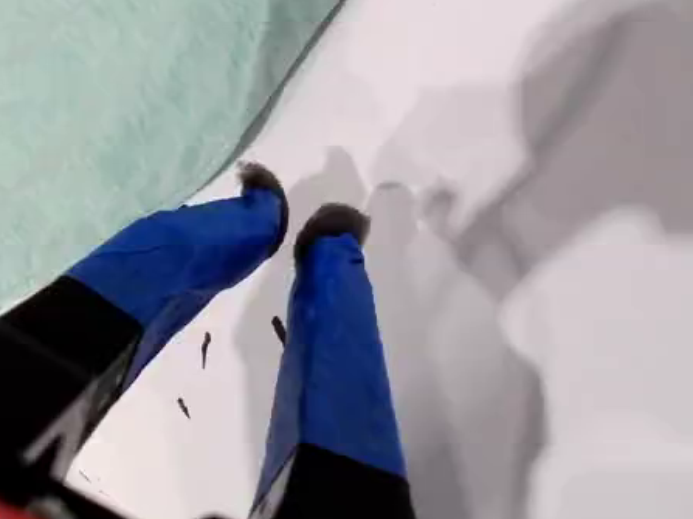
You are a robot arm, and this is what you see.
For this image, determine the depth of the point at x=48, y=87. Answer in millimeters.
~248 mm
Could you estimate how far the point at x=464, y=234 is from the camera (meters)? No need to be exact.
~0.20 m
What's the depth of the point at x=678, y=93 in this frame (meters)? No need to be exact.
~0.18 m
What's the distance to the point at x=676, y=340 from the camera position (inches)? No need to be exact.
~7 in
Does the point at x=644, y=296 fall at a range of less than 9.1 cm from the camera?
No
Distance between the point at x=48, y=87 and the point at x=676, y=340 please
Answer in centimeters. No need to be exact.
~20 cm
